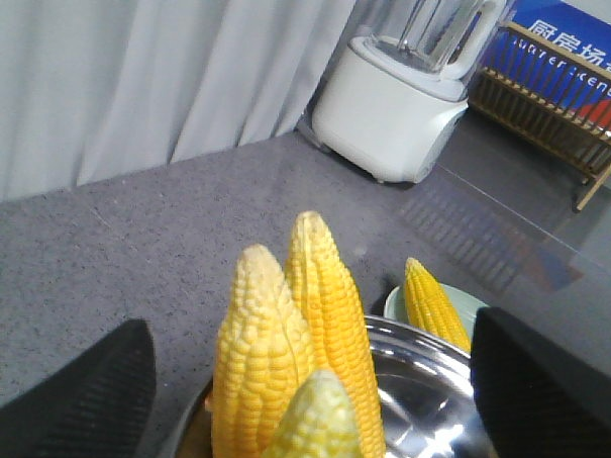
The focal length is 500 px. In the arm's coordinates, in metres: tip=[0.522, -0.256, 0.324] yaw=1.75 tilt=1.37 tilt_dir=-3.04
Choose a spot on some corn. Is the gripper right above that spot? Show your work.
Corn: pixel (313, 449)
Spot straight below the gripper: (273, 410)
Offset right in the image ≈ 0.011 m
Offset up in the image ≈ -0.009 m
Image right, in the arm's axes = (cos(yaw), sin(yaw)) = (cos(1.75), sin(1.75)) = (-0.178, 0.984)
Image up, in the arm's axes = (-sin(yaw), cos(yaw)) = (-0.984, -0.178)
Move = offset right × image right + offset up × image up = 0.011 × (-0.178, 0.984) + (-0.009) × (-0.984, -0.178) = (0.007, 0.012) m
New position = tip + move = (0.522, -0.256) + (0.007, 0.012) = (0.529, -0.244) m
Distance to move = √(0.007² + 0.012²) = 0.014 m
Lined up (within 0.02 m)? 0.014 < 0.02, so yes
